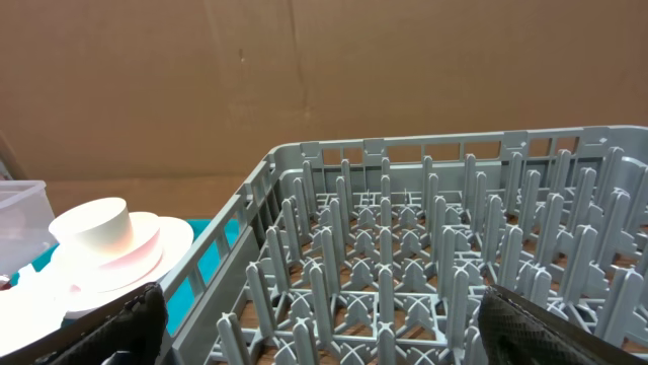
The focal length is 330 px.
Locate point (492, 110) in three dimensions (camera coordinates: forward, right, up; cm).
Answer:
(53.6, 28.2, 11.7)

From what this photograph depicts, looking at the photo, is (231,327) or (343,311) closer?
(231,327)

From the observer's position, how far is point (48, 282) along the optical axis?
365 mm

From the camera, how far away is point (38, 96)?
701 millimetres

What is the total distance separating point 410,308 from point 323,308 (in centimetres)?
7.8

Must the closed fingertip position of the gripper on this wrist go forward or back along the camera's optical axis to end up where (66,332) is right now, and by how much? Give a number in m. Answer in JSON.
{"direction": "back", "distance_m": 0.030}

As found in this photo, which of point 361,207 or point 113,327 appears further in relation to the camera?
point 361,207

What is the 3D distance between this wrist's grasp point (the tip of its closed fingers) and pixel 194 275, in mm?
212

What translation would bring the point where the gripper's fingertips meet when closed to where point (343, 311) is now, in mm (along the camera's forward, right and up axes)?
(225, 22, -92)

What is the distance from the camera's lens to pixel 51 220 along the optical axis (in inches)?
18.84

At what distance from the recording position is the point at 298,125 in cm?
61.2

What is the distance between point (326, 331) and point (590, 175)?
315 mm

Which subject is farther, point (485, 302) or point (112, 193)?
point (112, 193)

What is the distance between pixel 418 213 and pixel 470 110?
0.734ft

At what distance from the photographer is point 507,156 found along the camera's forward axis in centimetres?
42.6

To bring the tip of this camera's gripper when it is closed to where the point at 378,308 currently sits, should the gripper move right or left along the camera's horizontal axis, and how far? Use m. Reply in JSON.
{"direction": "right", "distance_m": 0.054}

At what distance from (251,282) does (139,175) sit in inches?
23.64

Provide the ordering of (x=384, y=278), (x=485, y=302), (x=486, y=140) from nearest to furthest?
(x=485, y=302)
(x=384, y=278)
(x=486, y=140)

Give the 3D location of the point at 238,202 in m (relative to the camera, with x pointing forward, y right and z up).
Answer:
(0.353, -0.089, -0.023)

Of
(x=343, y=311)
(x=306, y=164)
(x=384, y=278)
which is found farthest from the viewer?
(x=306, y=164)

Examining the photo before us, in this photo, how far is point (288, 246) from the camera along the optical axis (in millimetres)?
399

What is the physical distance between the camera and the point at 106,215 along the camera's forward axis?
0.369m

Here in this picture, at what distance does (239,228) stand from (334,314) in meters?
0.141

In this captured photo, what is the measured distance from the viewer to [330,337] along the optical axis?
274mm

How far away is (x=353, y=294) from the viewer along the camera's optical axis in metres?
0.326

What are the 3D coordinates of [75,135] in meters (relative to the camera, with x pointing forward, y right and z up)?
(0.728, -0.550, 0.103)

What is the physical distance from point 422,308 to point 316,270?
106 mm
